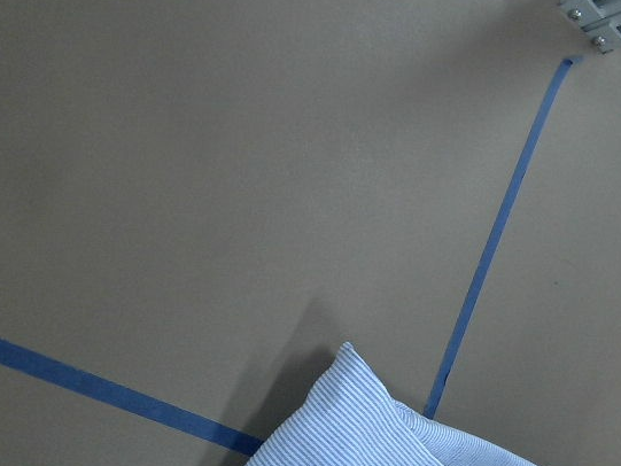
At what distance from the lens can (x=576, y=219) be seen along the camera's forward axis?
0.413m

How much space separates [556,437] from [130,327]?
12.73 inches

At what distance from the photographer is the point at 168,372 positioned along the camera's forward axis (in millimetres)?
269

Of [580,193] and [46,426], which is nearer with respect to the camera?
[46,426]

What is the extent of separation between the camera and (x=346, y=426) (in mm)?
289

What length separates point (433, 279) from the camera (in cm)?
34.7

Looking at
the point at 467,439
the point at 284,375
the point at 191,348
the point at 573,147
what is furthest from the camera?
the point at 573,147

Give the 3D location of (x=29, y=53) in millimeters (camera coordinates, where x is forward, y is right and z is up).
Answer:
(242, -127, 81)

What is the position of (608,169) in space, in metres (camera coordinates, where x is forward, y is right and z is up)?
(0.433, 0.245, 0.052)

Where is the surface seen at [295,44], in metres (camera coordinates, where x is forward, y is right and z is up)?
(0.303, -0.008, 0.108)

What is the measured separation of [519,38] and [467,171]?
0.369ft

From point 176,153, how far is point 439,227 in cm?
17.5

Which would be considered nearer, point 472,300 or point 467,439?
point 467,439

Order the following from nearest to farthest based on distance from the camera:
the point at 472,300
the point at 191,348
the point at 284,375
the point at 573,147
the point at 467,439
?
1. the point at 191,348
2. the point at 284,375
3. the point at 467,439
4. the point at 472,300
5. the point at 573,147

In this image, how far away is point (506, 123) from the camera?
0.378m

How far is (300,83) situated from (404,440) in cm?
21.4

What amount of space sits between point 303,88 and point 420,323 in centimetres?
16.3

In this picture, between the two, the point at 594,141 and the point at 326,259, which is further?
the point at 594,141

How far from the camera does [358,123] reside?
1.057ft

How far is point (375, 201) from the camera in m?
0.327

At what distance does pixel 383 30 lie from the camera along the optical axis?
0.332m

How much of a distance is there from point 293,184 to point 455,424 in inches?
7.70

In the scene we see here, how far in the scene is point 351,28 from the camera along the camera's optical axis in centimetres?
32.1
